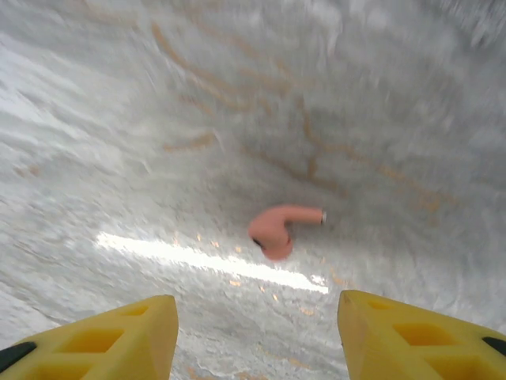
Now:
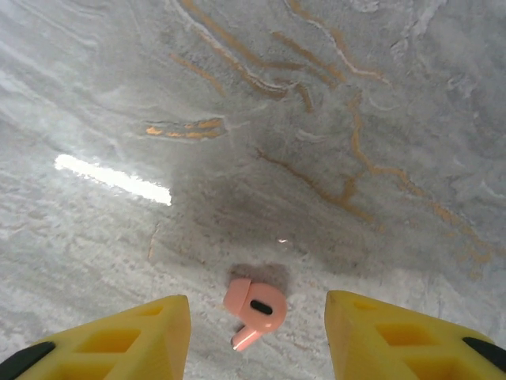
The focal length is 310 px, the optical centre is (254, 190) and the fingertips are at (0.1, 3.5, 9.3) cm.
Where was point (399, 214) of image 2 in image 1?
[355, 179]
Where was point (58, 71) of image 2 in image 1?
[106, 121]
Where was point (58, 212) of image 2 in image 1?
[109, 221]
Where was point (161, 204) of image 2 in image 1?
[180, 202]
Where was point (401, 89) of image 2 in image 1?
[329, 88]
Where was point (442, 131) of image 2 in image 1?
[367, 112]
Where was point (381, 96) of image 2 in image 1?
[317, 96]
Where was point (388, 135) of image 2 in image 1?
[330, 122]
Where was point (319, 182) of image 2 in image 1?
[289, 165]
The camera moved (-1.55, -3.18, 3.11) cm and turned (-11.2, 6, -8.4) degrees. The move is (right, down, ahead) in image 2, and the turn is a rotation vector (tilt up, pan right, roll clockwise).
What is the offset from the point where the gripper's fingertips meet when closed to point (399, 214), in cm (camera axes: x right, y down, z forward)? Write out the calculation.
Match in image 1: (355, 179)
Lens distortion: small
Corrected for the turn = (355, 179) rotated by (11.2, -6, 8.4) degrees = (327, 131)
Parallax in y = 131 - 214 = -83 px
Pixels from centre = 131 - 190 = -59 px
Depth = (focal length * move down - pixels from centre * move ahead) / parallax = (310 * (-3.18) - (-59) * 3.11) / (-83) = (-985.8 - (-183.49)) / (-83) = -802.31 / (-83) = 9.7 cm
Right of the camera = (x - centre x) * depth / focal length = (399 - 254) * 9.7 / 310 = 4.5 cm
Down from the camera = (y - centre y) * depth / focal length = (214 - 190) * 9.7 / 310 = 0.8 cm
From the fingertips = (right, down, depth) - fingertips = (4.5, 0.8, 9.7) - (0.1, 3.5, 9.3) = (4.4, -2.7, 0.4) cm
Between the fingers? no
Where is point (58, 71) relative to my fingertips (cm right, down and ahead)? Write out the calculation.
Match in image 1: (106, 121)
Lens distortion: small
Corrected for the turn = (106, 121) rotated by (11.2, -6, 8.4) degrees = (69, 20)
Parallax in y = 20 - 71 = -51 px
Pixels from centre = 20 - 190 = -170 px
Depth = (focal length * move down - pixels from centre * move ahead) / parallax = (310 * (-3.18) - (-170) * 3.11) / (-51) = (-985.8 - (-528.7)) / (-51) = -457.1 / (-51) = 9.0 cm
Right of the camera = (x - centre x) * depth / focal length = (58 - 254) * 9.0 / 310 = -5.7 cm
Down from the camera = (y - centre y) * depth / focal length = (71 - 190) * 9.0 / 310 = -3.5 cm
From the fingertips = (right, down, depth) - fingertips = (-5.7, -3.5, 9.0) - (0.1, 3.5, 9.3) = (-5.8, -7.0, -0.3) cm
Between the fingers? no
